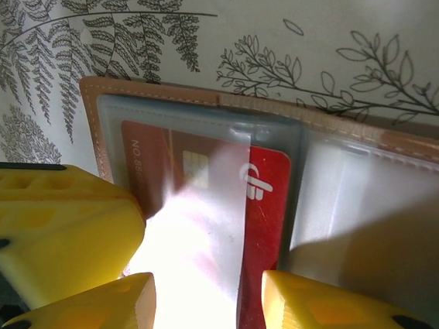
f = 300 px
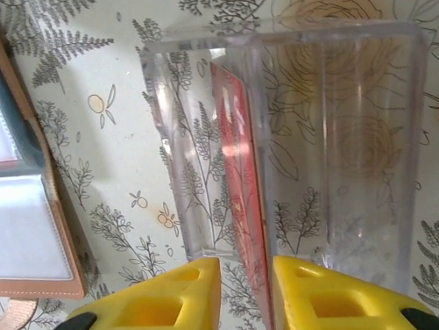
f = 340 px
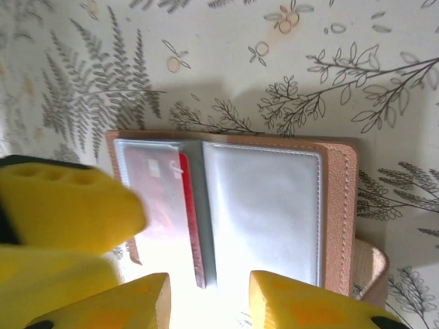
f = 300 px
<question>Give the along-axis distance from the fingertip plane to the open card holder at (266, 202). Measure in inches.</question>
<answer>1.8</answer>
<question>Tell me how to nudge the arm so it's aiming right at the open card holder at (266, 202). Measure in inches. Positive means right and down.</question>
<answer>(+1.0, -0.1)</answer>
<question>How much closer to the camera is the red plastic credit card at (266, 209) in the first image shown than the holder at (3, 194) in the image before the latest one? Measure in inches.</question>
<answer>3.3</answer>
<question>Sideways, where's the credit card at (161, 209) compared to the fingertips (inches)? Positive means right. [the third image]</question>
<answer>-1.1</answer>
